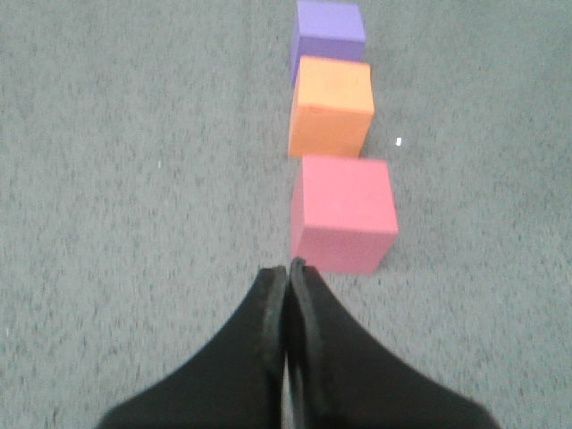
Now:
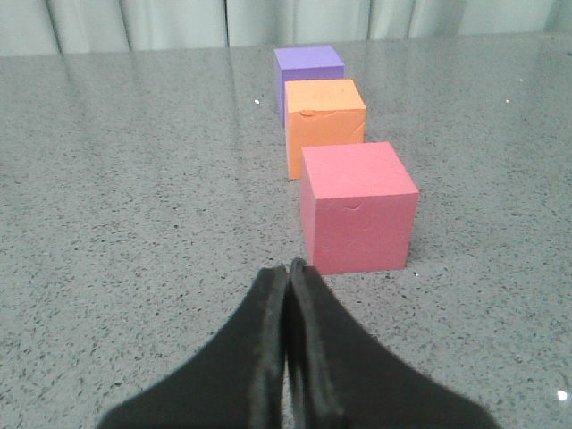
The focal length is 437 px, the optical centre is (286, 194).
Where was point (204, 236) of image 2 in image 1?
[199, 210]
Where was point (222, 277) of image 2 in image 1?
[212, 258]
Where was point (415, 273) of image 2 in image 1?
[379, 282]
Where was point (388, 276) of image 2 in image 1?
[356, 281]
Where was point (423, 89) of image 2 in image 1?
[442, 59]
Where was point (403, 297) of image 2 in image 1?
[364, 304]
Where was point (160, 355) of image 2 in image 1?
[151, 329]
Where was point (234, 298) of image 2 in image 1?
[220, 281]
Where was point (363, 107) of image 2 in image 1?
[371, 110]
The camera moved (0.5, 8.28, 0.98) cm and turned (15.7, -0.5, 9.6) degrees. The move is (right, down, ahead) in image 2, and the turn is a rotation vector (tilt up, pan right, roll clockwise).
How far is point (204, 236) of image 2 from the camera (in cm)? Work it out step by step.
Match in image 1: (199, 210)
Lens distortion: small
Without the rotation = (199, 210) rotated by (-15.7, 0.5, -9.6) degrees = (213, 349)
Parallax in y = 349 − 236 = 113 px
Pixels from centre = 349 − 194 = 155 px
Depth = (focal length × move down − pixels from centre × move ahead) / parallax = (437 × 8.28 − 155 × 0.98) / 113 = (3618.36 − 151.9) / 113 = 3466.46 / 113 = 30.7 cm
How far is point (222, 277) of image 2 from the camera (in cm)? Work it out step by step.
Match in image 1: (212, 258)
Lens distortion: small
Without the rotation = (212, 258) rotated by (-15.7, 0.5, -9.6) degrees = (233, 401)
Parallax in y = 401 − 277 = 124 px
Pixels from centre = 401 − 194 = 207 px
Depth = (focal length × move down − pixels from centre × move ahead) / parallax = (437 × 8.28 − 207 × 0.98) / 124 = (3618.36 − 202.86) / 124 = 3415.5 / 124 = 27.5 cm
